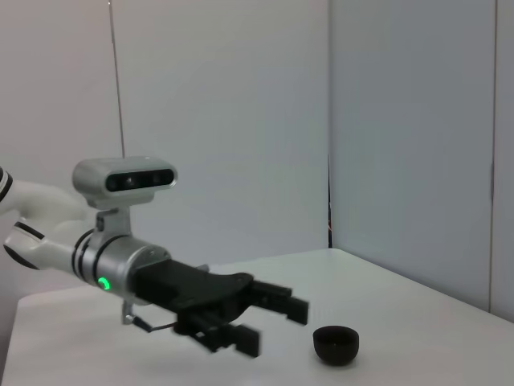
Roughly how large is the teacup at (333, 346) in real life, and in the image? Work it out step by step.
True size ≈ 4.7 cm
Endpoints: (314, 346), (358, 346)
Apparent size = 358 − 314 = 44 px
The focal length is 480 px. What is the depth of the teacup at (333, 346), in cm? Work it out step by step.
Depth = focal length × true size / apparent size = 480 × 4.7 / 44 = 51.3 cm
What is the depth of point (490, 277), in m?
0.665
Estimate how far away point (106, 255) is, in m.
0.470
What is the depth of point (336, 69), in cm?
93.8
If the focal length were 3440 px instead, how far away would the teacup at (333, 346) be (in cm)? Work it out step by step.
Depth = focal length × true size / apparent size = 3440 × 4.7 / 44 = 367.5 cm
